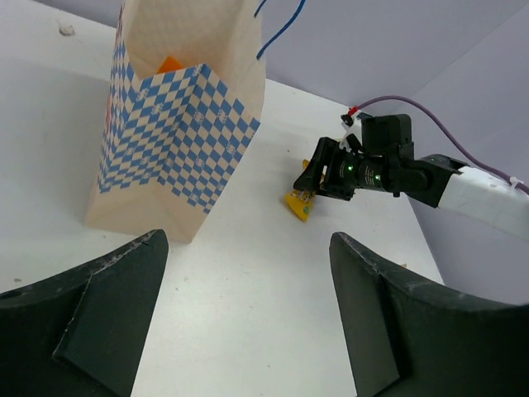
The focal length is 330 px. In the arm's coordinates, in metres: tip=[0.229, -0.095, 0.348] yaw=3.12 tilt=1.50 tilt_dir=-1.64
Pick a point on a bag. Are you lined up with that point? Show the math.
Bag: pixel (180, 127)
Spot straight below the gripper: (113, 351)
Gap right in the picture ≈ -0.013 m, ignoring height (the point only appears right of the landing spot because of the viewpoint)
Gap up in the picture ≈ 0.188 m
Picture right, in the arm's axes = (cos(yaw), sin(yaw)) = (cos(3.12), sin(3.12)) = (-1.000, 0.022)
Picture up, in the arm's axes = (-sin(yaw), cos(yaw)) = (-0.022, -1.000)
Move = gap right × picture right + gap up × picture up = -0.013 × (-1.000, 0.022) + 0.188 × (-0.022, -1.000) = (0.009, -0.188) m
Goal = tip + move = (0.229, -0.095) + (0.009, -0.188) = (0.238, -0.283) m
Distance to move = √(0.009² + (-0.188)²) = 0.188 m
Lined up (within 0.02 m)? 0.188 ≥ 0.02, so no
